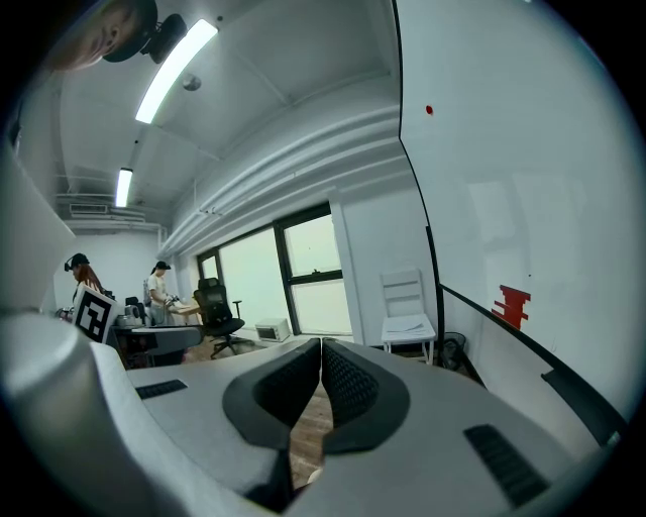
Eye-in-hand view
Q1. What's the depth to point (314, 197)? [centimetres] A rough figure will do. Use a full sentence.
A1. In camera coordinates, point (314, 197) has a depth of 166 centimetres.

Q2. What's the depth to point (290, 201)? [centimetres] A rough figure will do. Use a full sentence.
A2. In camera coordinates, point (290, 201) has a depth of 178 centimetres.

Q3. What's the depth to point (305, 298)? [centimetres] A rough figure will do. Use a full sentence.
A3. In camera coordinates, point (305, 298) has a depth of 208 centimetres.

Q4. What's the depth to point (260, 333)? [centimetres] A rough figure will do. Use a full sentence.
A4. In camera coordinates, point (260, 333) has a depth of 204 centimetres.

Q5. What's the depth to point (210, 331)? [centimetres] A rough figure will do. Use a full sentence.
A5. In camera coordinates, point (210, 331) has a depth of 169 centimetres.

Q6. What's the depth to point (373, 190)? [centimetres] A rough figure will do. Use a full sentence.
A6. In camera coordinates, point (373, 190) has a depth of 138 centimetres.

